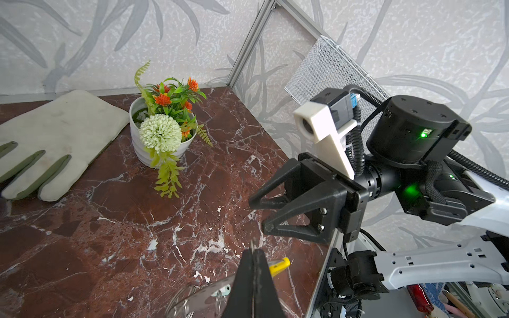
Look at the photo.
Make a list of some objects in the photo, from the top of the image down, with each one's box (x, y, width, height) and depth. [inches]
1. white mesh panel: [285, 36, 105, 116], 23.9 in
2. artificial flower plant: [133, 60, 79, 138], 11.7 in
3. red object: [188, 77, 11, 15], 13.7 in
4. red object: [154, 93, 18, 13], 13.4 in
5. white flower pot: [129, 97, 67, 70], 14.6 in

